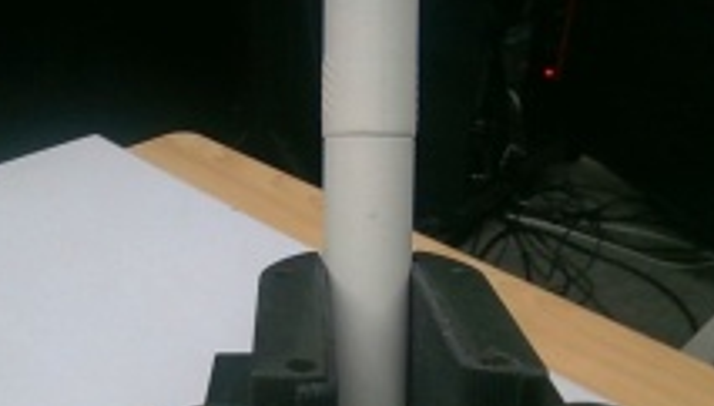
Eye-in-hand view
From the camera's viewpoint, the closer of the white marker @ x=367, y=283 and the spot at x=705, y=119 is the white marker @ x=367, y=283.
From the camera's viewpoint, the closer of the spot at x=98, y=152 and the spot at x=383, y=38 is the spot at x=383, y=38.
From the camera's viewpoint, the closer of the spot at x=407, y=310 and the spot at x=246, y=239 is the spot at x=407, y=310.
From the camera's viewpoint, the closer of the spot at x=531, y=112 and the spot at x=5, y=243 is the spot at x=5, y=243.
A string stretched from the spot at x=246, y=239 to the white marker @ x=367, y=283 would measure 43.8 centimetres.
